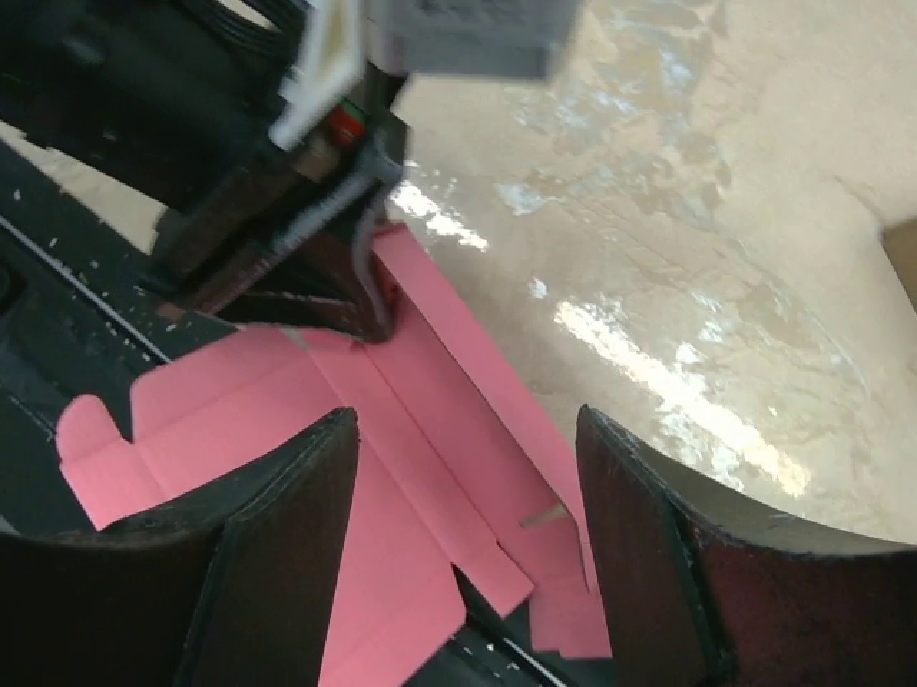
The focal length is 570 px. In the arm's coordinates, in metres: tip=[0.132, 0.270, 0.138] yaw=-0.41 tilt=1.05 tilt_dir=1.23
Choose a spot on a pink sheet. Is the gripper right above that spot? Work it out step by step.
Pink sheet: pixel (463, 458)
Going straight down, the gripper lands at: (498, 433)
Gap right in the image ~ -0.014 m
Gap up in the image ~ -0.013 m
Image right, in the arm's axes = (cos(yaw), sin(yaw)) = (cos(-0.41), sin(-0.41)) = (0.917, -0.399)
Image up, in the arm's axes = (-sin(yaw), cos(yaw)) = (0.399, 0.917)
Move = gap right * image right + gap up * image up = -0.014 * (0.917, -0.399) + (-0.013) * (0.399, 0.917) = (-0.018, -0.006) m
Goal = tip + move = (0.132, 0.270) + (-0.018, -0.006) = (0.114, 0.264) m
Length of the move = sqrt((-0.018)**2 + (-0.006)**2) = 0.019 m
Lined up (within 0.02 m)? 0.019 < 0.02, so yes
